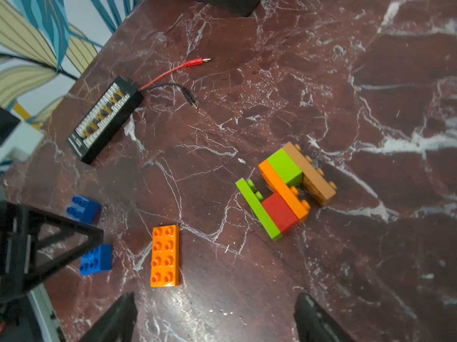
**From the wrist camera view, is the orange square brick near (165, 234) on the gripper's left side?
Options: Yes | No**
Yes

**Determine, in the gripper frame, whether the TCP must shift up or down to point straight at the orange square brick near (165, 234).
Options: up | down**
down

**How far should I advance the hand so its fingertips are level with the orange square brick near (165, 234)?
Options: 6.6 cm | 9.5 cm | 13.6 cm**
13.6 cm

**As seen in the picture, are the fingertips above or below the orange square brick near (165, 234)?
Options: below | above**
below

